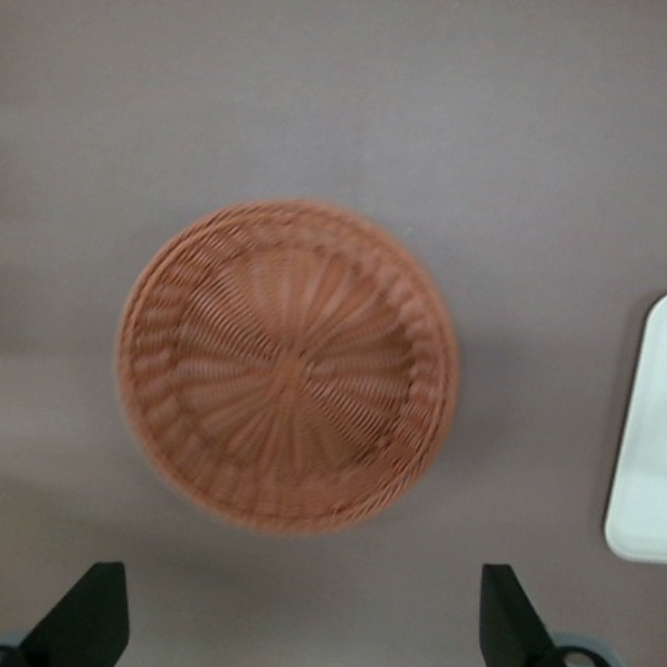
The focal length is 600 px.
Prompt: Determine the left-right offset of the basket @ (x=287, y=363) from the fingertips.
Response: 4.6 cm to the left or so.

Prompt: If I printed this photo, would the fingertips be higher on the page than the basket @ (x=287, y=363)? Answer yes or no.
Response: No.

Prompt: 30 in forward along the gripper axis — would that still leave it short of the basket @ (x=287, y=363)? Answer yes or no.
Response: no

